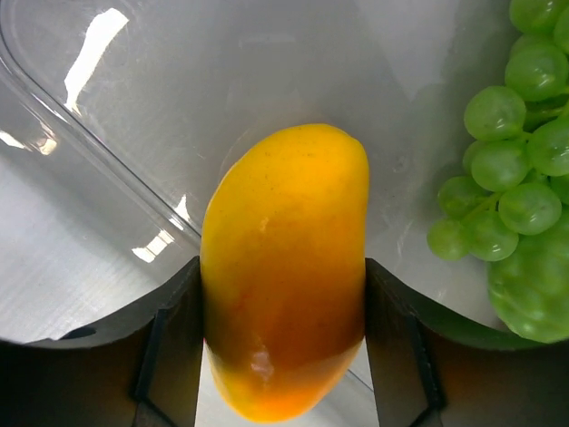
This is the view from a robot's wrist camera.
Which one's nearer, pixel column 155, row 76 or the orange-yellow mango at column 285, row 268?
the orange-yellow mango at column 285, row 268

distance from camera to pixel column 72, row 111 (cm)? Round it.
14 centimeters

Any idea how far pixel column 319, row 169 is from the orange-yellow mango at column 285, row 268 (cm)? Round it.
4 centimeters

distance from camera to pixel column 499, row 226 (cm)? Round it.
13 centimeters

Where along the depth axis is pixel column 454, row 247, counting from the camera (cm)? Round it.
15 centimeters

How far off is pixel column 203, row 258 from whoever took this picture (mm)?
125 millimeters

